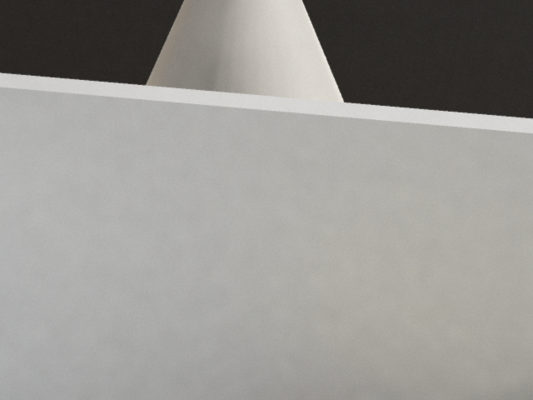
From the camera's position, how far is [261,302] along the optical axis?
1.090 ft

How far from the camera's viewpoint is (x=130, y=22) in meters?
0.675

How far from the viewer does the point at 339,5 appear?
2.035 ft

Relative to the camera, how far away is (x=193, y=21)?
31.4 centimetres

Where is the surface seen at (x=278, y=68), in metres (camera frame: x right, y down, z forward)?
(0.004, -0.042, 0.313)

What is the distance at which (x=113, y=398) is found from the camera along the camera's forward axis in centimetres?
37.0

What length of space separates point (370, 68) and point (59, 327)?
1.137ft

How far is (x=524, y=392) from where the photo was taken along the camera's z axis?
0.342 meters

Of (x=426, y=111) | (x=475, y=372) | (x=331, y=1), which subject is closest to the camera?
(x=426, y=111)

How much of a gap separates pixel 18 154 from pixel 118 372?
0.098 metres

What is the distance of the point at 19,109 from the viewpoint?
0.297 metres

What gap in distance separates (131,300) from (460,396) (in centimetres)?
12.1

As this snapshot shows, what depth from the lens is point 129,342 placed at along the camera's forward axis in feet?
1.153

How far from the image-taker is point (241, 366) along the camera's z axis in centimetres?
35.2

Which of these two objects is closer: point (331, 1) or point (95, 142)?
point (95, 142)

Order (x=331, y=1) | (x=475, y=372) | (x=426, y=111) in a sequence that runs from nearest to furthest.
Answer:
(x=426, y=111), (x=475, y=372), (x=331, y=1)

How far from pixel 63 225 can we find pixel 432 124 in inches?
4.90

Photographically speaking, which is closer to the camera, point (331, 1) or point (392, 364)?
point (392, 364)

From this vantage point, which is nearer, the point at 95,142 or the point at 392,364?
the point at 95,142

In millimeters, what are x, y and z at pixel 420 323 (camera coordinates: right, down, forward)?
(52, 41, 329)

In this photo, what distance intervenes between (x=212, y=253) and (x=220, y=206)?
0.79 inches

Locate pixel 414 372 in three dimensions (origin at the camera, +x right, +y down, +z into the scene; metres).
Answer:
(0.052, 0.060, 0.343)

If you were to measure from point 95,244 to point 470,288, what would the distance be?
0.124 meters
